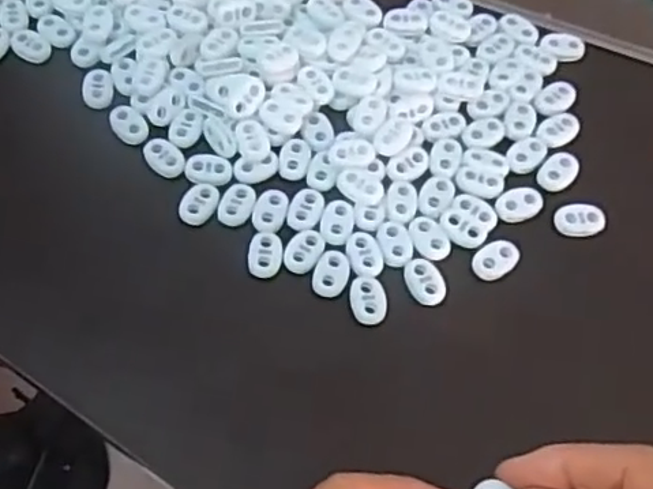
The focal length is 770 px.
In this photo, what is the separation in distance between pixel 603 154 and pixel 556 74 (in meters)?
0.051

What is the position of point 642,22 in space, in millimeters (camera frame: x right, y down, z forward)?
(167, -118, 452)

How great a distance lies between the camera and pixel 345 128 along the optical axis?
0.392 meters

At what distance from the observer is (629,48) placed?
1.451 ft

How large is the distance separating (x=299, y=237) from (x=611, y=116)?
177 millimetres

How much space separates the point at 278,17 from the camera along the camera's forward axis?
1.344ft

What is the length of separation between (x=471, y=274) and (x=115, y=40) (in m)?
0.214

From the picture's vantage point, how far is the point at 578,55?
1.417ft

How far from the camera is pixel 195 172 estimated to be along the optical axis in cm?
36.8

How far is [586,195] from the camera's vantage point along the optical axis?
1.289 feet

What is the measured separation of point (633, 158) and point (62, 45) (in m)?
0.294

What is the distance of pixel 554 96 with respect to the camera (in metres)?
0.415

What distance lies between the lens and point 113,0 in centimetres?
40.3

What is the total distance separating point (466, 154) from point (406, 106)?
0.038 m

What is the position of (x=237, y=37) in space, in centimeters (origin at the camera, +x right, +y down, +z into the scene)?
(-4.8, -10.5, 40.1)

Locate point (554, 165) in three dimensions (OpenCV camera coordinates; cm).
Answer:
(10.7, -3.7, 39.5)

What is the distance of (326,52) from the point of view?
1.301 feet
